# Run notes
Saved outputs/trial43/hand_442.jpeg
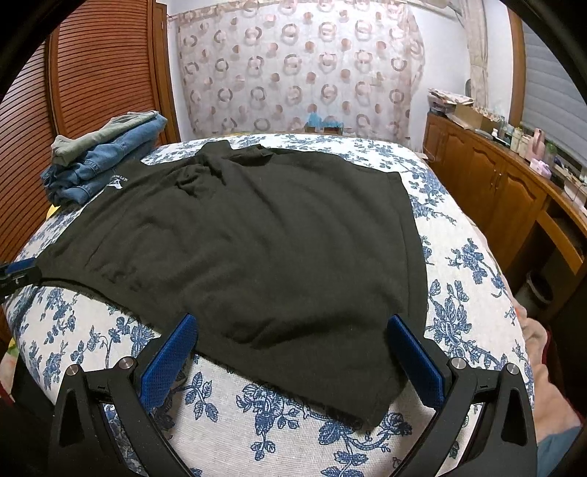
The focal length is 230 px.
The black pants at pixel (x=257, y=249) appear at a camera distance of 15.9 cm.
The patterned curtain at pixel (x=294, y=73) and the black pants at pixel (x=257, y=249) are 208.8 cm apart.
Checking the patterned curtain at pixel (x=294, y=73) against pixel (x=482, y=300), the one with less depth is pixel (x=482, y=300).
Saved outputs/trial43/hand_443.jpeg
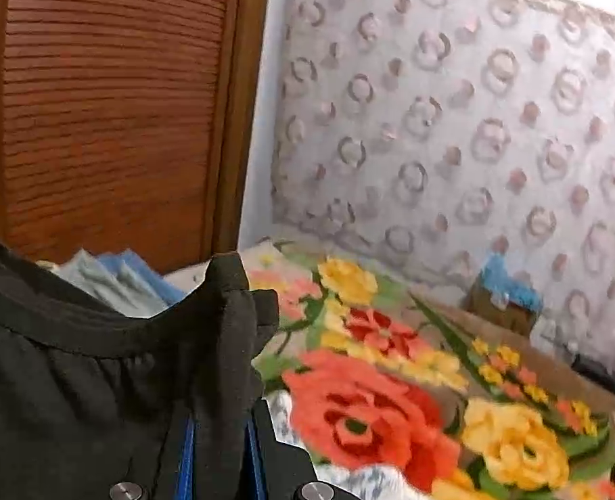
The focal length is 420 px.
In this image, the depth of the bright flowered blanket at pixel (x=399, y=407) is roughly 83.2 cm.
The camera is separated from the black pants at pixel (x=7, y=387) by 13.3 cm.
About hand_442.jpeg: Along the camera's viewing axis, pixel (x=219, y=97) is 173.9 cm out.
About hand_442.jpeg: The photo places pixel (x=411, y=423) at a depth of 7.6 cm.
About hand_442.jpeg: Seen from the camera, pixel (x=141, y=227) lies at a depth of 18.7 cm.
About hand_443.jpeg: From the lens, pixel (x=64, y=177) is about 81.8 cm away.
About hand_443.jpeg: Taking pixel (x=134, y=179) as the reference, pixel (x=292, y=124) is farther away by 116.9 cm.
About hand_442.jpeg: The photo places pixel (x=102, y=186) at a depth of 28.4 cm.
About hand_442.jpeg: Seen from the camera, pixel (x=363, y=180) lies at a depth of 23.0 cm.
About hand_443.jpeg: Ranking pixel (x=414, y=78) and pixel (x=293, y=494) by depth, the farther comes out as pixel (x=414, y=78).
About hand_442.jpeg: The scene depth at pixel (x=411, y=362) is 7.8 cm.
